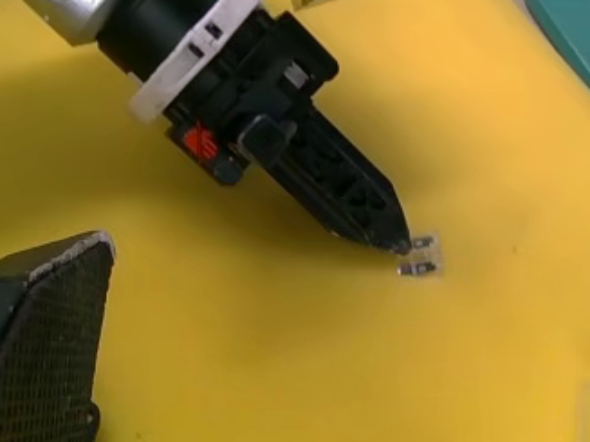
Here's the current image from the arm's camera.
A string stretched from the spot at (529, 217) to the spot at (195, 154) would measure 0.15 m.
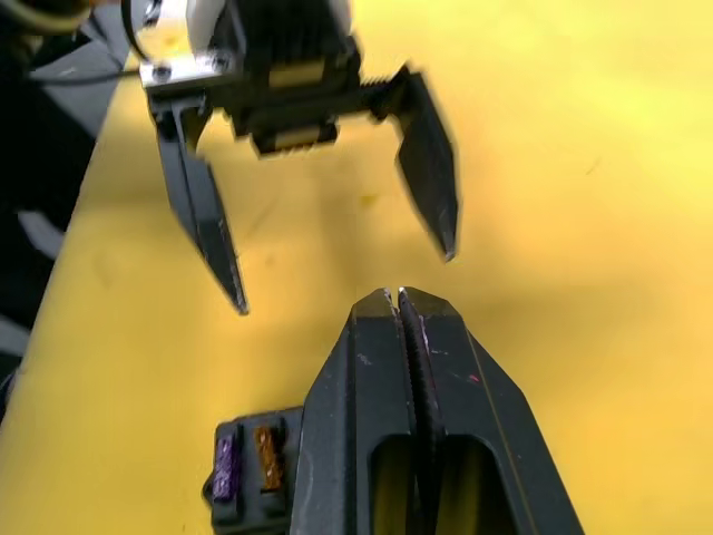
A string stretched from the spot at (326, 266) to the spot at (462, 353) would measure 0.15 m.
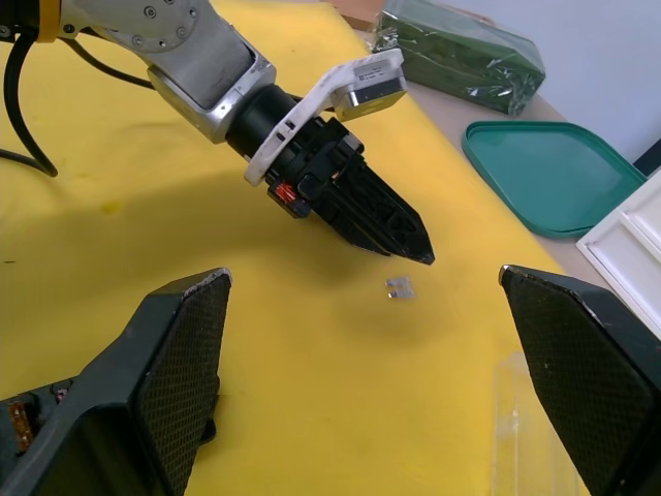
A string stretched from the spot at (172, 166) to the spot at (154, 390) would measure 0.26 m.
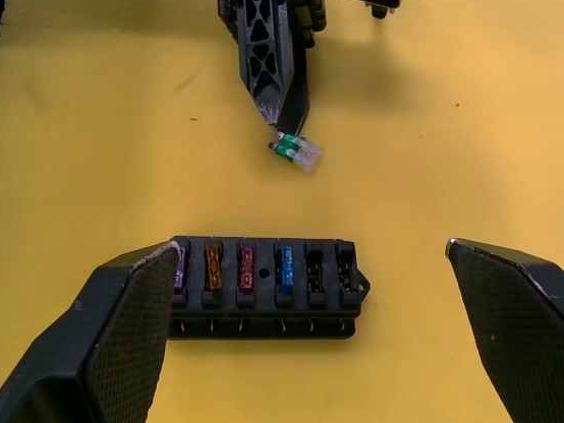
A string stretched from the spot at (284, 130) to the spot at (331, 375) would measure 0.14 m.
